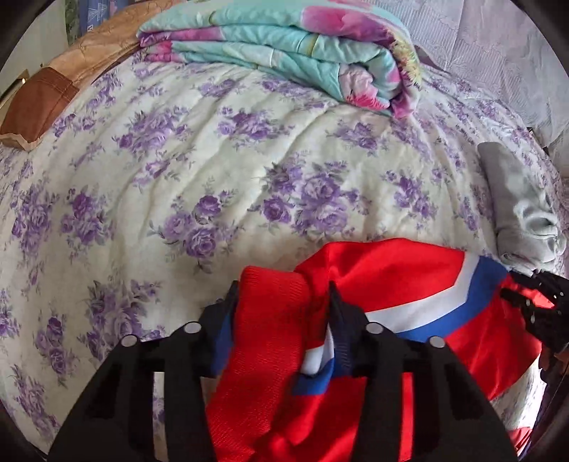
### I'd like the distance from the camera to the surface at [382, 66].
17 cm

### I'd like the distance from the camera to the surface at [329, 239].
14 cm

### I'd like the distance from the camera to the surface at [194, 102].
18 cm

### I'd like the distance from the camera to the surface at [97, 191].
12 cm

